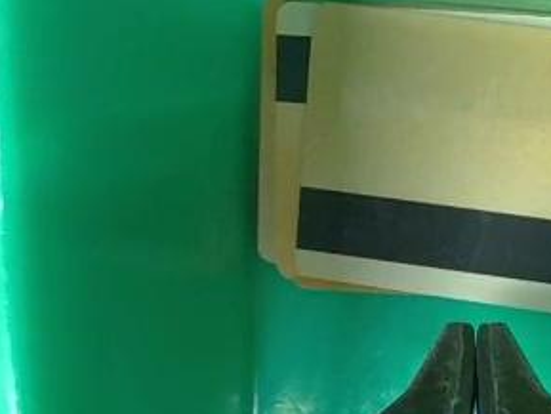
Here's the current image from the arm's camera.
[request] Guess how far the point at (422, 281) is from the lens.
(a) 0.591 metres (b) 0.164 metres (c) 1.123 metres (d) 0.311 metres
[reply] (b) 0.164 metres
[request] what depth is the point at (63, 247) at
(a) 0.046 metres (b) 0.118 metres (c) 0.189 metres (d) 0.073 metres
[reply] (b) 0.118 metres
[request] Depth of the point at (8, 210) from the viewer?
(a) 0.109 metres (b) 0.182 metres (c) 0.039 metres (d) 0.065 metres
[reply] (a) 0.109 metres
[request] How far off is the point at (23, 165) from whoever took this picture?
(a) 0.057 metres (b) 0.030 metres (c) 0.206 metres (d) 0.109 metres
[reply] (d) 0.109 metres
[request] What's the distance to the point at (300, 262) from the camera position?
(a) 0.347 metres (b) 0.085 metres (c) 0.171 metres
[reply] (c) 0.171 metres
